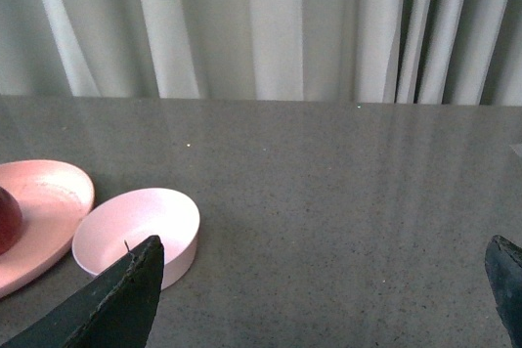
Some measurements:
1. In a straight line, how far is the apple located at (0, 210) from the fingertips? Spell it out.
Forty-two centimetres
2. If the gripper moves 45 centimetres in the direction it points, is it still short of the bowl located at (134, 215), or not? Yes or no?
No
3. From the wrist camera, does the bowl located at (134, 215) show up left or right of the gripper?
Left
